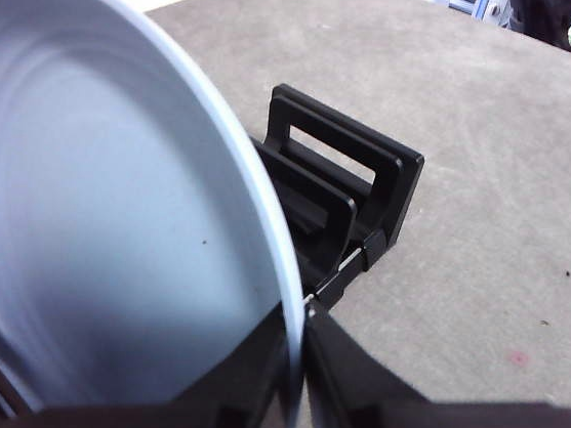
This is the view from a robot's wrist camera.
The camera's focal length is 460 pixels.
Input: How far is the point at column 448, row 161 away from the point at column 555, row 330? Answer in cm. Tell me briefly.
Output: Estimated: 17.0 centimetres.
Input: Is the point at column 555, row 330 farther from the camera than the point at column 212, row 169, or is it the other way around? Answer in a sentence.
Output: The point at column 555, row 330 lies farther out.
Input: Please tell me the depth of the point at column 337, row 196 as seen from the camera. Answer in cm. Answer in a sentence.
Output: It's about 25.4 centimetres away.
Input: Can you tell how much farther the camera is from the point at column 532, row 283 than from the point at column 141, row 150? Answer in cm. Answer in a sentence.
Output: That's about 17.1 centimetres.
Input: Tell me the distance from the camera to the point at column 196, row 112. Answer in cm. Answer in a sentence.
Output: I'd say 12.7 centimetres.
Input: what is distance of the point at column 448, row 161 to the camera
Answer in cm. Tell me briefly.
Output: Estimated at 40.6 centimetres.
